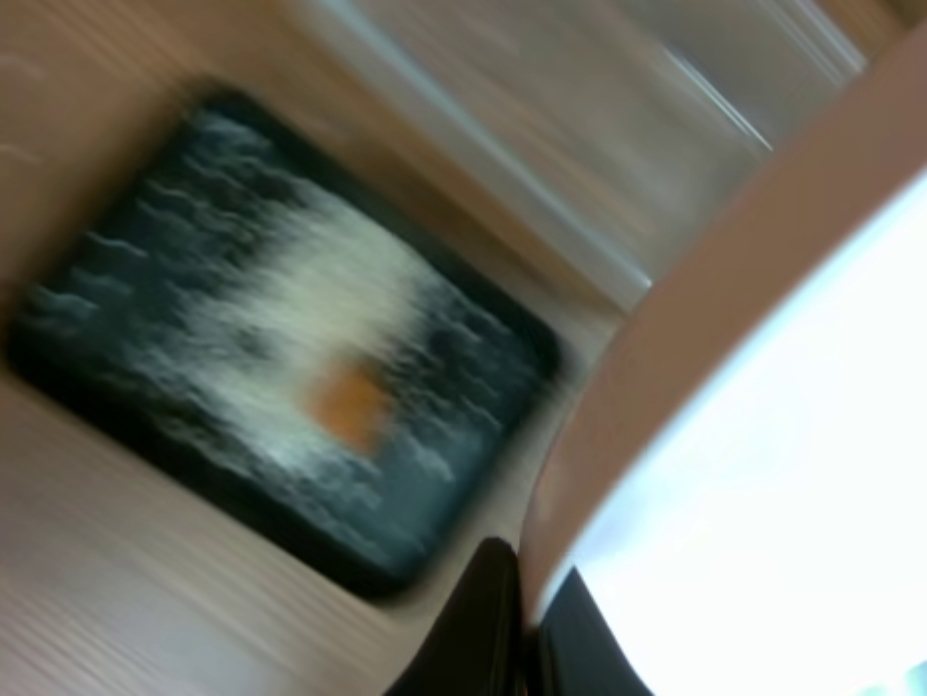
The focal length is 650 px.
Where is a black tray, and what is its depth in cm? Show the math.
Pixel: (100, 309)
Endpoints: (102, 213), (476, 487)
Size in the image = sqrt((476 - 102)^2 + (487 - 213)^2) = 464 px
Real size: about 26.7 cm
Distance from the camera = focal length * real size / size in the image = 650 * 26.7 / 464 = 37.4 cm
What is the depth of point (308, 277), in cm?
38.4
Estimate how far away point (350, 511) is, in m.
0.394
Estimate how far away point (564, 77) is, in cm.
42.7
